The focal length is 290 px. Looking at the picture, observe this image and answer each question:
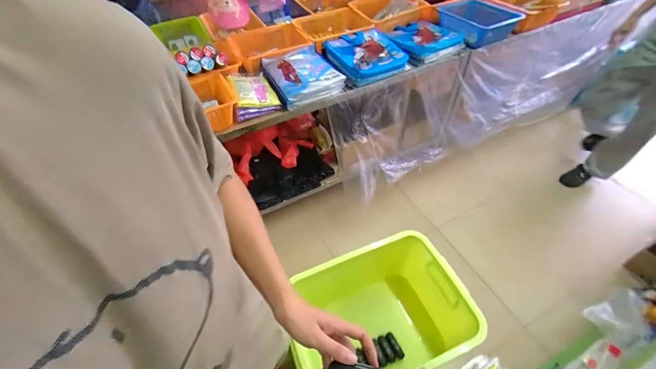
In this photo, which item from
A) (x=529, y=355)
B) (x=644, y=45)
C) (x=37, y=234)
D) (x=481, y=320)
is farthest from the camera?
(x=644, y=45)

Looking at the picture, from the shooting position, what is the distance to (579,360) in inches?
45.77

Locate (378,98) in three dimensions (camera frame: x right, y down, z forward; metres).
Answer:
(0.246, -0.416, 1.434)

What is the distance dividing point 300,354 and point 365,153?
106.8 centimetres

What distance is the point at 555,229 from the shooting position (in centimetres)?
181.9

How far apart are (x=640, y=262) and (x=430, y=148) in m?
1.200

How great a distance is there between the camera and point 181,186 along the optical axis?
0.270m

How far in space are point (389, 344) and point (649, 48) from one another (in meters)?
1.930

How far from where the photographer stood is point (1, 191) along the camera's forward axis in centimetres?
16.4

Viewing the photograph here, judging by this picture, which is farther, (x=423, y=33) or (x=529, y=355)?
(x=423, y=33)

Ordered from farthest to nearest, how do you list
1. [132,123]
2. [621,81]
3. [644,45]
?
[621,81] → [644,45] → [132,123]

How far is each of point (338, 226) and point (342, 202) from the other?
145 millimetres

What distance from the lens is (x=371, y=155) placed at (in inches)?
64.09

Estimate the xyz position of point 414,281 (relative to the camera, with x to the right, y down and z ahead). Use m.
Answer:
(0.312, 0.348, 1.062)

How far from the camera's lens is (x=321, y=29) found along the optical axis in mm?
1779

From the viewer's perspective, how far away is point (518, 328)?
1.416 metres

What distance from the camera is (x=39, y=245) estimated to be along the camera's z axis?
0.184 m

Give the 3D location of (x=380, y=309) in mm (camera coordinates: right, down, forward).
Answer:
(202, 478, 1126)

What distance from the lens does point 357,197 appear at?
1764 mm

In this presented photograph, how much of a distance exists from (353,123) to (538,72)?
5.962 feet

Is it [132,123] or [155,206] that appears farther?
[155,206]

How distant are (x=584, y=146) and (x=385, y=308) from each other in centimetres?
220.4

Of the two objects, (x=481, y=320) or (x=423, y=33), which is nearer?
(x=481, y=320)
